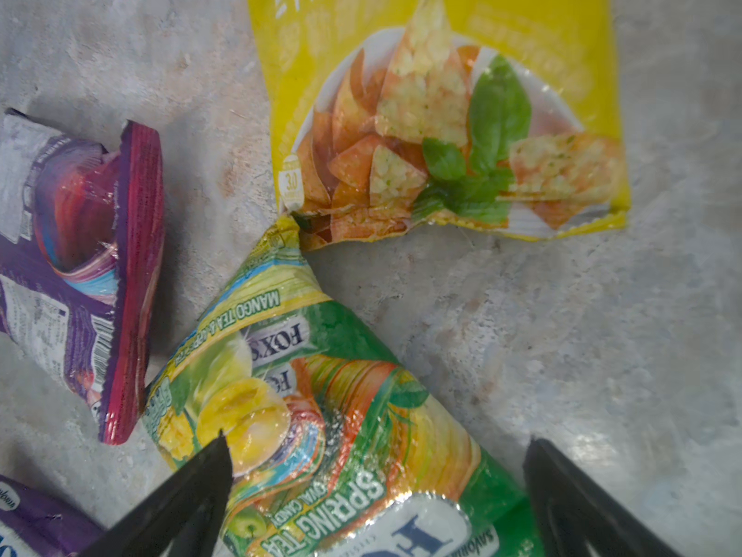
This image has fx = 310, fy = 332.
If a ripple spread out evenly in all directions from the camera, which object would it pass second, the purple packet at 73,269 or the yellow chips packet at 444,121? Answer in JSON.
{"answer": "the purple packet"}

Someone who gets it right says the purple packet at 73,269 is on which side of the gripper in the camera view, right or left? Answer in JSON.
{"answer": "left"}

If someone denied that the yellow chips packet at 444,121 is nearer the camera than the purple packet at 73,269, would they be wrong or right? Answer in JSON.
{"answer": "wrong"}

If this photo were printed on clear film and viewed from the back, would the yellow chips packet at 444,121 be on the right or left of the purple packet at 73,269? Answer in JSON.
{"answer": "left"}

